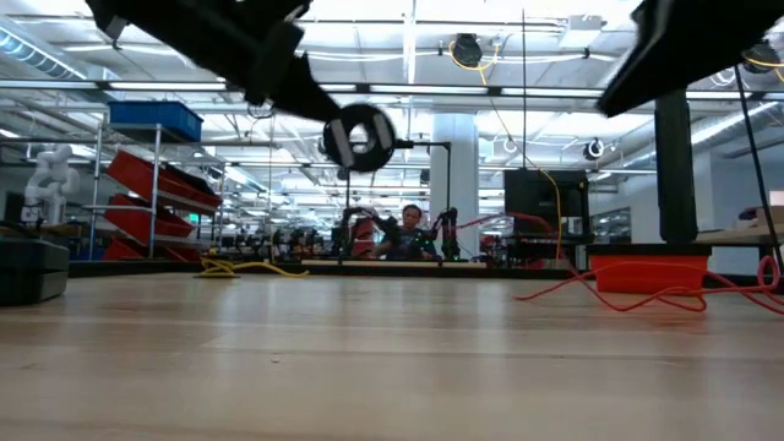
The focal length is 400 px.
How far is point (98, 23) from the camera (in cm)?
31.2
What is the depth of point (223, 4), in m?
0.331
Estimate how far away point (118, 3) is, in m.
0.313
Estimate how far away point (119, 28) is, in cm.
33.6
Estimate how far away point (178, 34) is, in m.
0.327
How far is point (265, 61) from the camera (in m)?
0.288
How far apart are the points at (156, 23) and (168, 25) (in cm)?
1.0
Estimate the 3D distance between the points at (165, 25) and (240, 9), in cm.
6.0
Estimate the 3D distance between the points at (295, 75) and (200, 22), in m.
0.084
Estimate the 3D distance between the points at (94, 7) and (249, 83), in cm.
14.7
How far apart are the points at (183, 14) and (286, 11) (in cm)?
8.1
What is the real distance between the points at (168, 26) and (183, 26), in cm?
1.1
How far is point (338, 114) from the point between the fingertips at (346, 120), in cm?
1.2
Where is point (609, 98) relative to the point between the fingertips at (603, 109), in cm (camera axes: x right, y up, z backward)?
-0.6, 0.2, 2.0
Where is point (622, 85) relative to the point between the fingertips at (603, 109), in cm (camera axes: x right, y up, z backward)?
-0.1, 0.9, 2.8
